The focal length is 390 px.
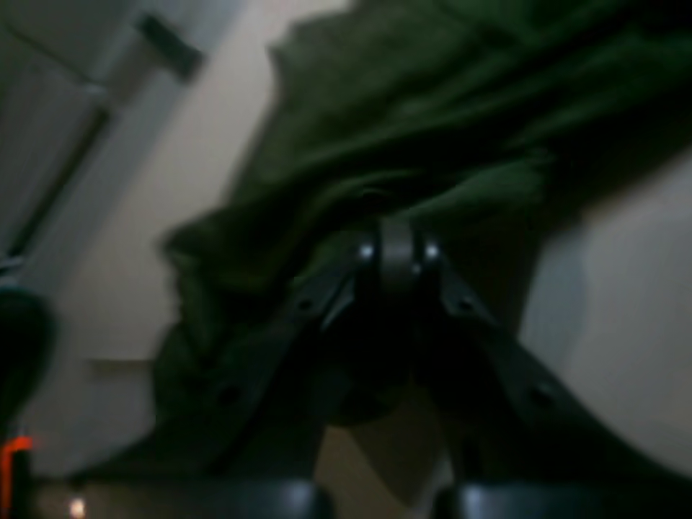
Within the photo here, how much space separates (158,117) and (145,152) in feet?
0.118

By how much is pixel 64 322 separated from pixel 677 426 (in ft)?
1.495

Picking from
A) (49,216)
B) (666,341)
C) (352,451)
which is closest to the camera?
(666,341)

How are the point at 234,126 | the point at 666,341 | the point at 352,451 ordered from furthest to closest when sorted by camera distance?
the point at 234,126, the point at 352,451, the point at 666,341

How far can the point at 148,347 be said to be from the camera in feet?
1.005

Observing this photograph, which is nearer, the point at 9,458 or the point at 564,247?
the point at 564,247

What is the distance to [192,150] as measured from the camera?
1.140 feet

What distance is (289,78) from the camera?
0.254m

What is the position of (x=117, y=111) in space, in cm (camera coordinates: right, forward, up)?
(-24.3, 45.5, 16.0)

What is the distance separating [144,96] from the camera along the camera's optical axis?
0.428 meters

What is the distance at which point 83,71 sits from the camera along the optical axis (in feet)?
1.569

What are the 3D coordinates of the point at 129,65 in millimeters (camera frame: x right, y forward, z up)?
(-239, 471, 218)

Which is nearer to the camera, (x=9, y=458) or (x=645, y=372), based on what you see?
(x=645, y=372)

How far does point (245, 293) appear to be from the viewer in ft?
0.721

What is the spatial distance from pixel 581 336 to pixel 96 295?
38.6 cm

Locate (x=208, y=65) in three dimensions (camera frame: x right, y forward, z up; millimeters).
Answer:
(-122, 373, 176)

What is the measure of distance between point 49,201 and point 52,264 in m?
0.099

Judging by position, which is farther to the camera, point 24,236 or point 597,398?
point 24,236

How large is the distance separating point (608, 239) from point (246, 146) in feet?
0.823

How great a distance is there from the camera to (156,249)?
336 millimetres

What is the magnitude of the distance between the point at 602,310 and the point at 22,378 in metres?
0.461

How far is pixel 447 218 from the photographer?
144 millimetres

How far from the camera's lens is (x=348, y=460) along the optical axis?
190 millimetres
